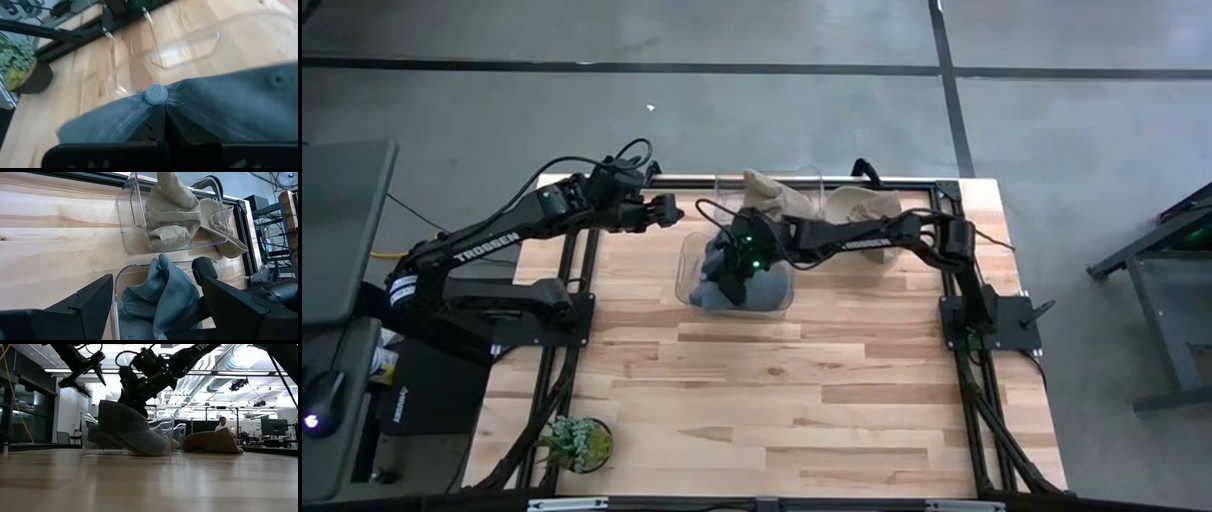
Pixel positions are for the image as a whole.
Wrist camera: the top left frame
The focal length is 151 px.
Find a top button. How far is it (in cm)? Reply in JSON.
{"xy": [156, 94], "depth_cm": 10.7}
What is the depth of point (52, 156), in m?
0.04
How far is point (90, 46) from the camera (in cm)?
40.0
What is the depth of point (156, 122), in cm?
7.5
